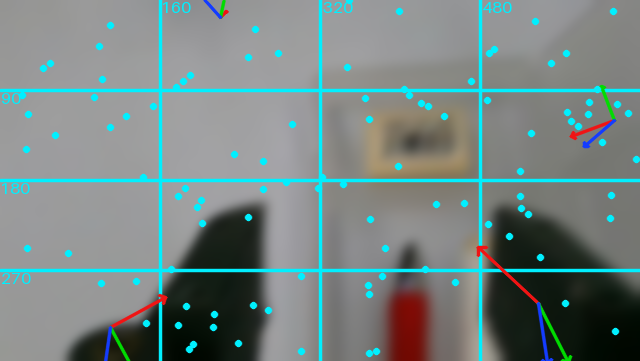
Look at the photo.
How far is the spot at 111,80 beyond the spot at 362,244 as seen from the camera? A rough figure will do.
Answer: Roughly 40 mm.
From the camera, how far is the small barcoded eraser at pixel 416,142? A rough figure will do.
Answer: Looks like 178 mm.
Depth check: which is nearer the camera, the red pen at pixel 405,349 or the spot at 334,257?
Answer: the red pen at pixel 405,349
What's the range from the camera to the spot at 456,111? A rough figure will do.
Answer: 180 mm.
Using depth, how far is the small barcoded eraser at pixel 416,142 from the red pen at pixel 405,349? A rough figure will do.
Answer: approx 64 mm
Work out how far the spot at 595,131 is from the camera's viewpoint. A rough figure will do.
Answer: Maybe 170 mm.
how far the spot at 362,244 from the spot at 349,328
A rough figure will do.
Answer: Best guess: 28 mm.
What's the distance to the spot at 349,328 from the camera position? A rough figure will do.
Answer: The depth is 171 mm.
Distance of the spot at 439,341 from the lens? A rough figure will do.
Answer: Depth: 166 mm.
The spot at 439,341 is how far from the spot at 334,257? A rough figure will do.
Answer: They're about 42 mm apart.
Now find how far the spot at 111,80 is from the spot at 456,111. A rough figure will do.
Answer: It's about 134 mm.
